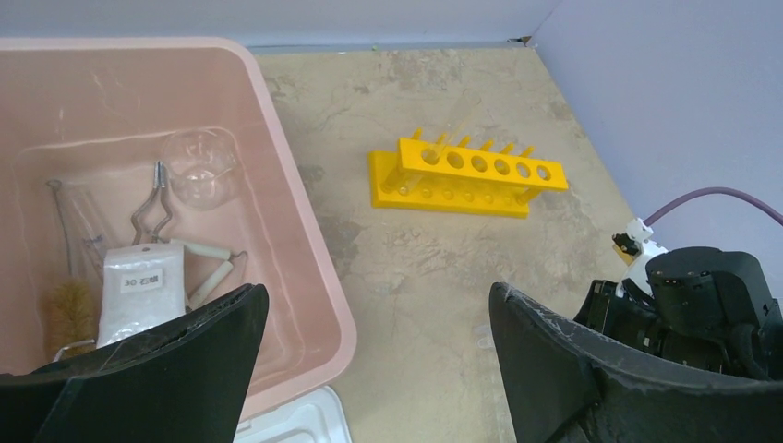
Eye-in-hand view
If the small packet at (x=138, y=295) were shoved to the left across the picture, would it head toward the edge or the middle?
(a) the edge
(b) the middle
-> a
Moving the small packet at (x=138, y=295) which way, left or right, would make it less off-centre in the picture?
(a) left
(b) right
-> b
